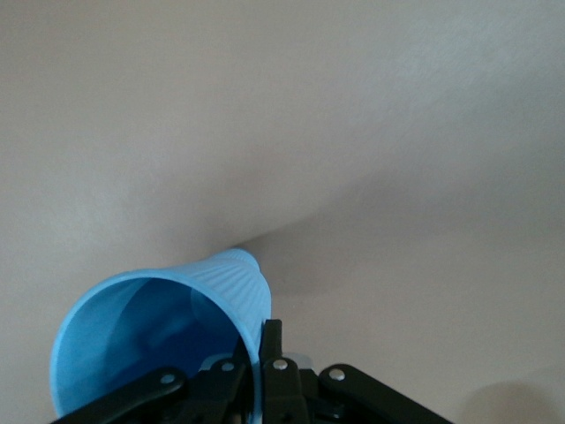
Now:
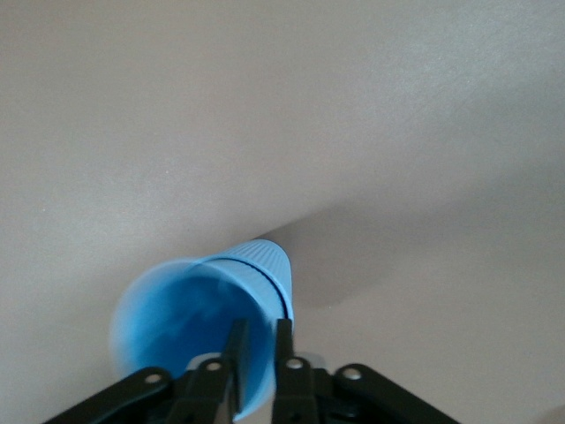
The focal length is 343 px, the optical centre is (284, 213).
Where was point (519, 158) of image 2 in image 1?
[448, 179]
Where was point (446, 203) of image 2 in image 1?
[389, 216]
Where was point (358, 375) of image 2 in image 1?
on the gripper
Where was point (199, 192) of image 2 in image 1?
[181, 206]
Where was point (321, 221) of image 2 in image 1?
[285, 231]
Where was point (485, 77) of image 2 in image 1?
[419, 112]
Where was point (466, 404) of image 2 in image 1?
[409, 384]
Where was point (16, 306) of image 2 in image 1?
[18, 305]
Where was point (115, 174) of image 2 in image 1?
[106, 190]
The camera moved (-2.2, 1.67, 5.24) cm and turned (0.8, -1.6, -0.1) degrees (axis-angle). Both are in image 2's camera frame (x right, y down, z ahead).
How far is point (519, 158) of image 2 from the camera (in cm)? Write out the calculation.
Match in image 1: (448, 179)
Lens distortion: small
Without the rotation = (448, 179) rotated by (-0.8, 1.6, 0.1) degrees = (460, 184)
Shift in x = 460 - 519 = -59 px
Pixels from centre = 460 - 284 = 176 px
Depth = (focal length × move right - pixels from centre × move ahead) / shift = (343 × (-2.2) - 176 × 5.24) / (-59) = (-754.6 - 922.24) / (-59) = -1676.84 / (-59) = 28.4 cm
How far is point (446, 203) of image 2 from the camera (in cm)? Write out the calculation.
Match in image 1: (389, 216)
Lens distortion: small
Without the rotation = (389, 216) rotated by (-0.8, 1.6, 0.1) degrees = (400, 221)
Shift in x = 400 - 446 = -46 px
Pixels from centre = 400 - 284 = 116 px
Depth = (focal length × move right - pixels from centre × move ahead) / shift = (343 × (-2.2) - 116 × 5.24) / (-46) = (-754.6 - 607.84) / (-46) = -1362.44 / (-46) = 29.6 cm
